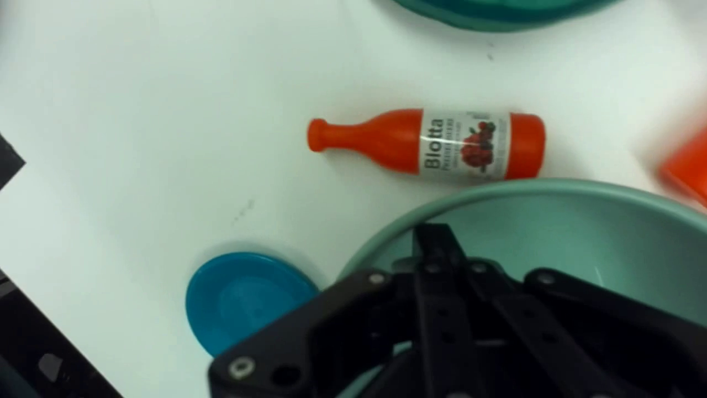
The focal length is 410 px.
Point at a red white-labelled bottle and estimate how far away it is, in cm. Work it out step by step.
Location: (400, 141)
Opposite edges: (308, 139), (543, 149)
Apparent size = √((543 - 308)² + (149 - 139)²) = 235 px
Actual size ≈ 10.7 cm
Distance = focal length × actual size / apparent size = 410 × 10.7 / 235 = 18.7 cm
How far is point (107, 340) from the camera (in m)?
0.327
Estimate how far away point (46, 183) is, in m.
0.279
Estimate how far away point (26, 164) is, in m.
0.276
